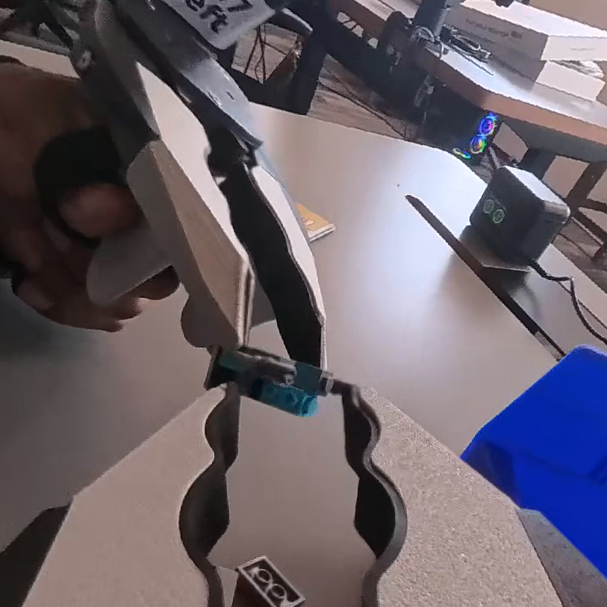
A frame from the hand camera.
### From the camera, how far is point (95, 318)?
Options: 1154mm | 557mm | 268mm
268mm

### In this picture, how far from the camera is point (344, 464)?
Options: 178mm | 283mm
283mm

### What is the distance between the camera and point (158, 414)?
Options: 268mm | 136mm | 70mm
268mm

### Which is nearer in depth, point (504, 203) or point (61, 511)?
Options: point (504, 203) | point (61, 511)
point (61, 511)

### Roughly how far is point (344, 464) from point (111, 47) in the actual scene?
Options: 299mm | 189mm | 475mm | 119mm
189mm

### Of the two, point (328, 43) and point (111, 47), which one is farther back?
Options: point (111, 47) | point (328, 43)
point (328, 43)

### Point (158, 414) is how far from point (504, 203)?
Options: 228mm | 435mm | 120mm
435mm

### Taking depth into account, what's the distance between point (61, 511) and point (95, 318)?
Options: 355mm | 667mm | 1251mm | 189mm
189mm

